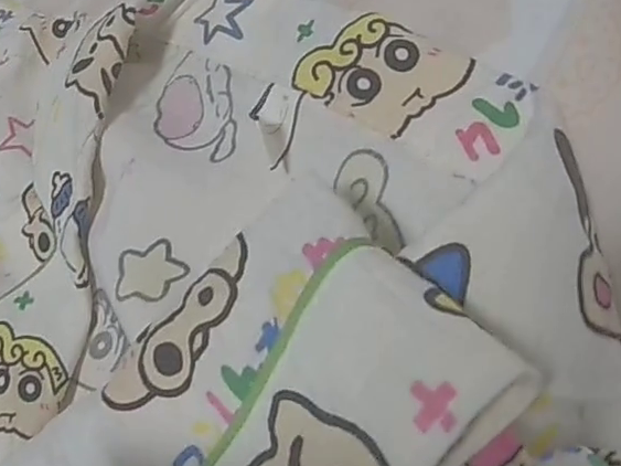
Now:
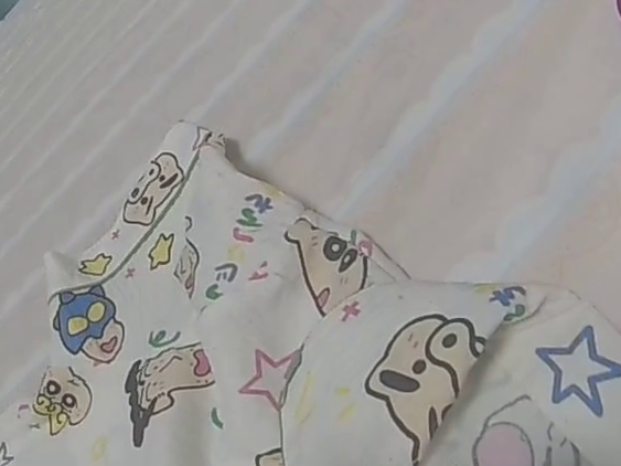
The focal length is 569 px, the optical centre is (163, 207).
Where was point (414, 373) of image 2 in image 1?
[90, 53]
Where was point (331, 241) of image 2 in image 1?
[57, 23]
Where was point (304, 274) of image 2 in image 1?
[38, 50]
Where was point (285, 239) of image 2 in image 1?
[21, 30]
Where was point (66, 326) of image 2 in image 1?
out of view
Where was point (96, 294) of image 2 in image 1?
out of view
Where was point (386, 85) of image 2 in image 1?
out of view
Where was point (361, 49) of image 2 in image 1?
out of view
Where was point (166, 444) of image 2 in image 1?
out of view
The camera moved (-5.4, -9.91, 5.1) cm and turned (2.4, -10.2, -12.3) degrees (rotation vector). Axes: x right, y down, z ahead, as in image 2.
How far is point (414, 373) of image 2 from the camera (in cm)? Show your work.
Match in image 1: (90, 53)
Lens distortion: too large to triangulate
Estimated depth: about 16.0 cm
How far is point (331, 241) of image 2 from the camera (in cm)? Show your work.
Match in image 1: (57, 23)
Lens distortion: too large to triangulate
Estimated depth: about 23.3 cm
